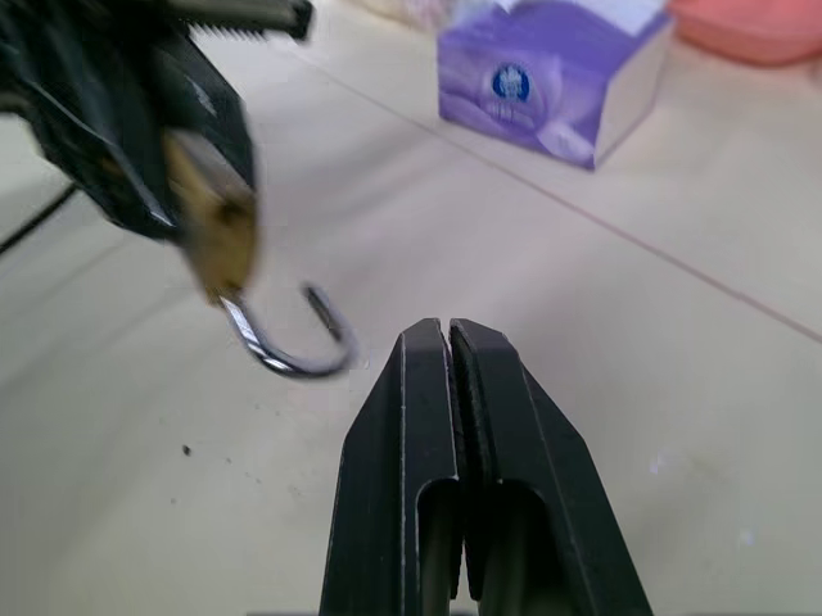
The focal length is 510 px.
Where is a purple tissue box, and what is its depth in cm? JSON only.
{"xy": [552, 78], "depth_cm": 28.1}
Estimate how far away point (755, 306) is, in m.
0.224
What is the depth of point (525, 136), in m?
0.309
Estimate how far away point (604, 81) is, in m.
0.268
